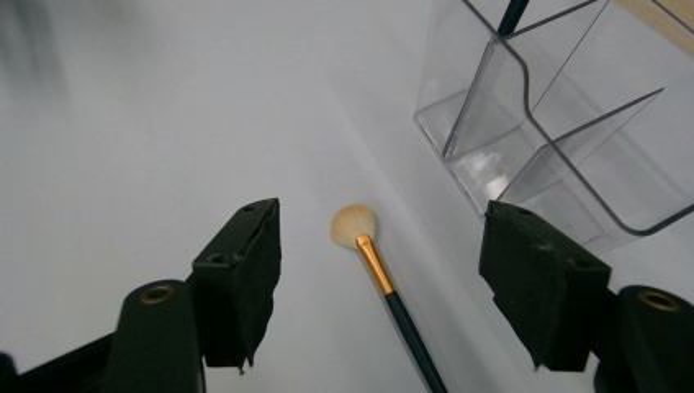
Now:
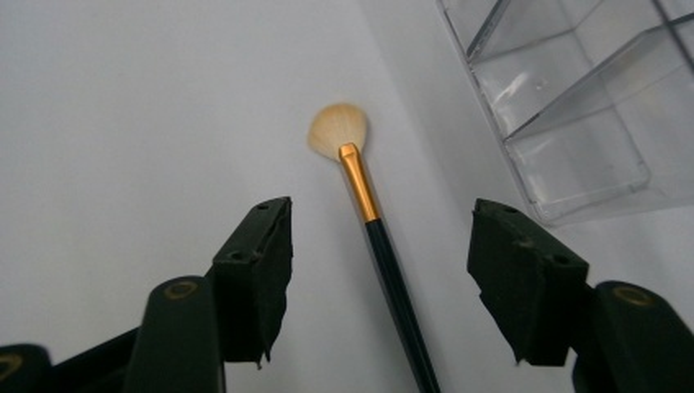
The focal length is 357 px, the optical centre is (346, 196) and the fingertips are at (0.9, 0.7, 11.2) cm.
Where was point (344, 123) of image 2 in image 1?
[358, 219]
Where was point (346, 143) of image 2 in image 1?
[361, 234]
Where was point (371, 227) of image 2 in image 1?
[390, 299]
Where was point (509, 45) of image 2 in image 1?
[473, 144]
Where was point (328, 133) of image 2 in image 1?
[346, 228]
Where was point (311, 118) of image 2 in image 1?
[332, 217]
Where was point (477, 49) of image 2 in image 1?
[449, 150]
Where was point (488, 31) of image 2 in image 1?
[456, 136]
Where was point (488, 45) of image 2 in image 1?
[457, 146]
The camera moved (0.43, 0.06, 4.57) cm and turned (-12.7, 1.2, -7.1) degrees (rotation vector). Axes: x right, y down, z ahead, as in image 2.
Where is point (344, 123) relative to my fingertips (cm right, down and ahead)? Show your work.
Match in image 1: (358, 219)
Lens distortion: small
With the camera's turn undone = (358, 219) rotated by (12.7, -1.2, 7.1) degrees = (353, 140)
Parallax in y = 140 - 123 = 17 px
Pixels from centre = 140 - 196 = -56 px
Depth = (focal length × move down - pixels from centre × move ahead) / parallax = (357 × 0.06 - (-56) × 4.57) / 17 = (21.42 - (-255.92)) / 17 = 277.34 / 17 = 16.3 cm
Right of the camera = (x - centre x) × depth / focal length = (344 - 346) × 16.3 / 357 = -0.1 cm
Down from the camera = (y - centre y) × depth / focal length = (123 - 196) × 16.3 / 357 = -3.3 cm
From the fingertips = (right, down, depth) - fingertips = (-0.1, -3.3, 16.3) - (0.9, 0.7, 11.2) = (-1.0, -4.0, 5.1) cm
Between the fingers? no
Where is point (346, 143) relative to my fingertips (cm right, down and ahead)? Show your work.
Match in image 1: (361, 234)
Lens distortion: small
With the camera's turn undone = (361, 234) rotated by (12.7, -1.2, 7.1) degrees = (354, 156)
Parallax in y = 156 - 143 = 13 px
Pixels from centre = 156 - 196 = -40 px
Depth = (focal length × move down - pixels from centre × move ahead) / parallax = (357 × 0.06 - (-40) × 4.57) / 13 = (21.42 - (-182.8)) / 13 = 204.22 / 13 = 15.7 cm
Right of the camera = (x - centre x) × depth / focal length = (346 - 346) × 15.7 / 357 = 0.0 cm
Down from the camera = (y - centre y) × depth / focal length = (143 - 196) × 15.7 / 357 = -2.3 cm
From the fingertips = (right, down, depth) - fingertips = (0.0, -2.3, 15.7) - (0.9, 0.7, 11.2) = (-0.9, -3.0, 4.5) cm
Between the fingers? no
